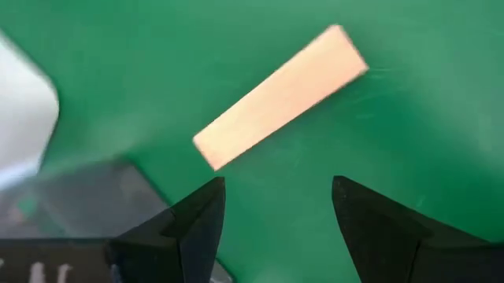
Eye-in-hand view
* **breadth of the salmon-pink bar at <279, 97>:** 0.027 m.
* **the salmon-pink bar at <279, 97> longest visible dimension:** 0.113 m.
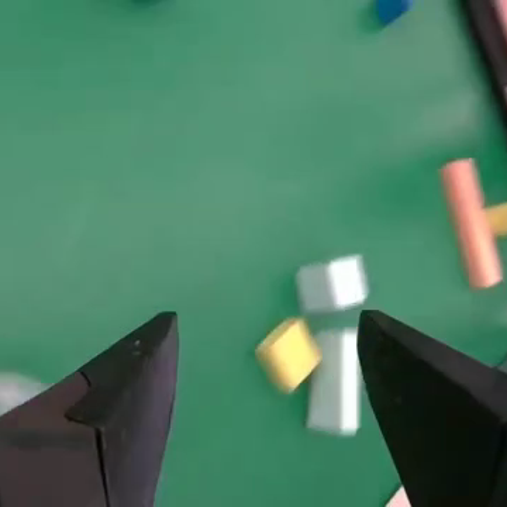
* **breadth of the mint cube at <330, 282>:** 0.032 m.
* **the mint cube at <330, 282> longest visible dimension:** 0.046 m.
